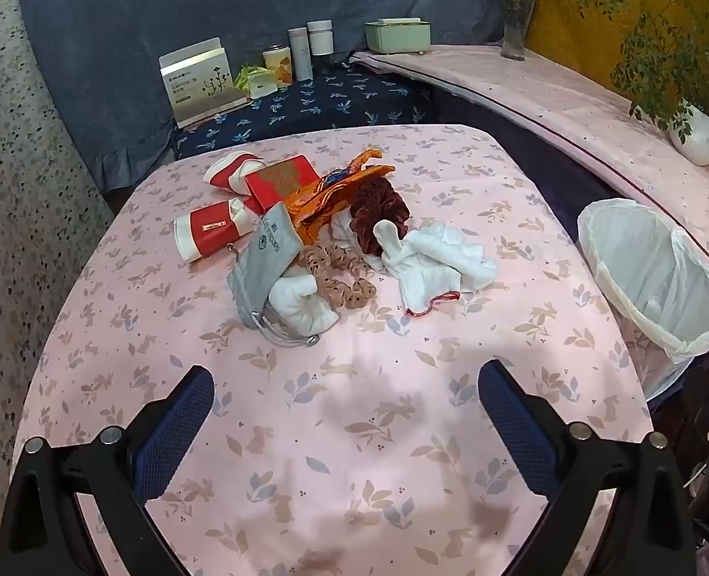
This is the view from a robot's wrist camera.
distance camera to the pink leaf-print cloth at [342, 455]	0.21 meters
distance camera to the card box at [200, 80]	0.76 meters
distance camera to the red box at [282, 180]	0.38 meters
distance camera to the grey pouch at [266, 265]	0.26 meters
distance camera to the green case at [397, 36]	0.78 meters
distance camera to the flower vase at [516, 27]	0.80 meters
